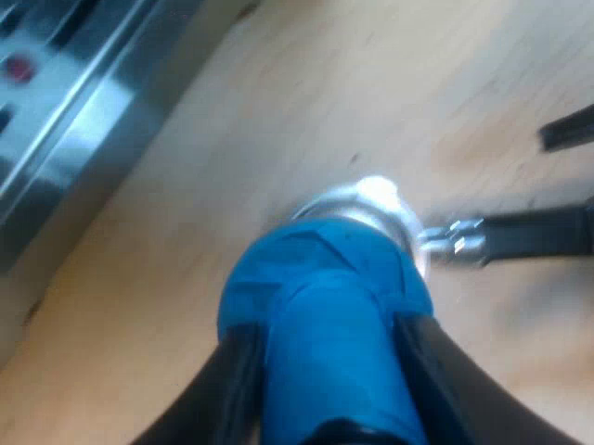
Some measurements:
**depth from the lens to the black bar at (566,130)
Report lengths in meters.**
0.20 m

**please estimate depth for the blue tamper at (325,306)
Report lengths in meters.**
0.11 m

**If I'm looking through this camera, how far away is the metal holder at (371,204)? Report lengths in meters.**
0.25 m

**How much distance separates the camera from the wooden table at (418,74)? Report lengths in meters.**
0.26 m

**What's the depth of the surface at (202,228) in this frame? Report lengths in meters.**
0.24 m

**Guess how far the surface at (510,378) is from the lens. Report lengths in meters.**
0.26 m

